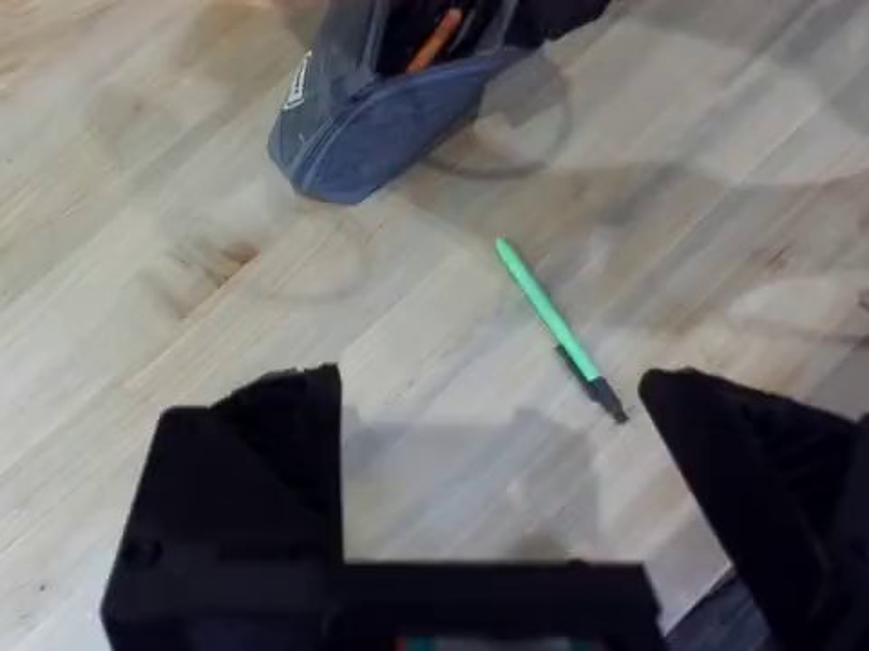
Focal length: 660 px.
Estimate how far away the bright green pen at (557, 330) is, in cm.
43.8
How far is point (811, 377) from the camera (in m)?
0.44
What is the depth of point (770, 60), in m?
0.48
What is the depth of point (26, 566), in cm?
42.5
